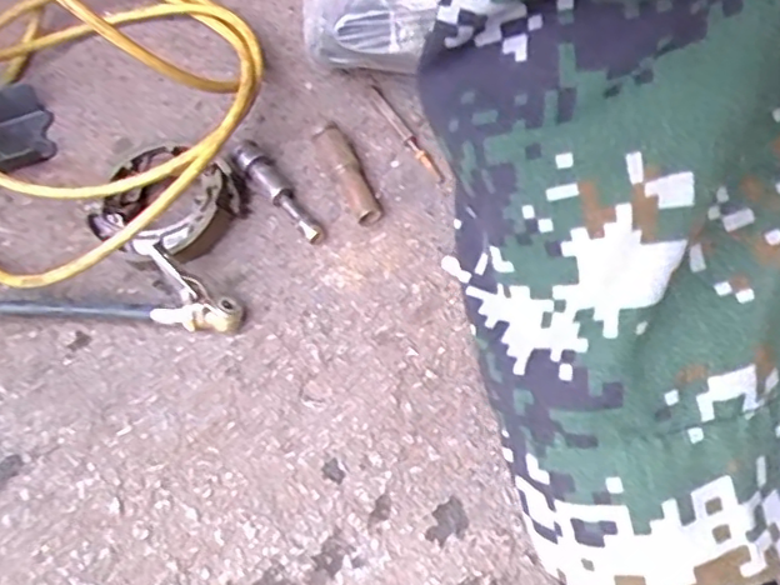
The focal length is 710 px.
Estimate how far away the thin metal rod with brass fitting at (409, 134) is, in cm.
50.3
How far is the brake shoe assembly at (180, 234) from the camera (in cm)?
48.4
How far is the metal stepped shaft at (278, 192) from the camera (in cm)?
48.6
